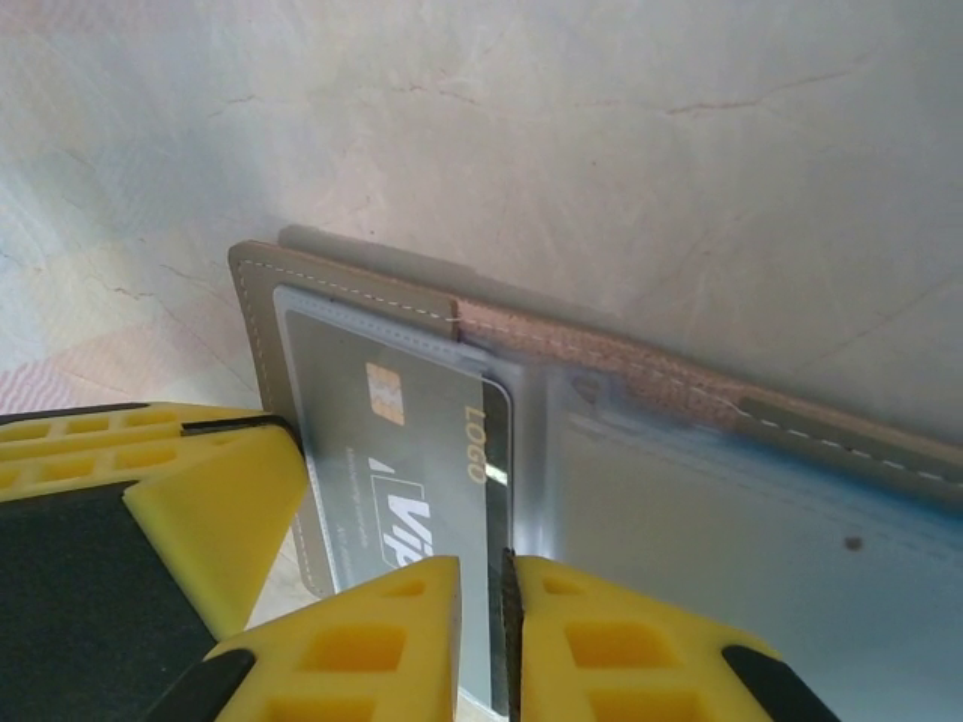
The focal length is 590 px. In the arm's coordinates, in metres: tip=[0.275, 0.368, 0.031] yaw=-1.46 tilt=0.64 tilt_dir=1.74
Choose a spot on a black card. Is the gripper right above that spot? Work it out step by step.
Black card: pixel (399, 453)
Spot straight below the gripper: (517, 548)
Gap right in the picture ≈ -0.027 m
Gap up in the picture ≈ 0.007 m
Picture right, in the arm's axes = (cos(yaw), sin(yaw)) = (cos(-1.46), sin(-1.46)) = (0.111, -0.994)
Picture up, in the arm's axes = (-sin(yaw), cos(yaw)) = (0.994, 0.111)
Move = gap right * picture right + gap up * picture up = -0.027 * (0.111, -0.994) + 0.007 * (0.994, 0.111) = (0.004, 0.028) m
New position = tip + move = (0.275, 0.368) + (0.004, 0.028) = (0.279, 0.396) m
Distance to move = sqrt(0.004^2 + 0.028^2) = 0.028 m
Lined up (within 0.02 m)? 0.028 >= 0.02, so no
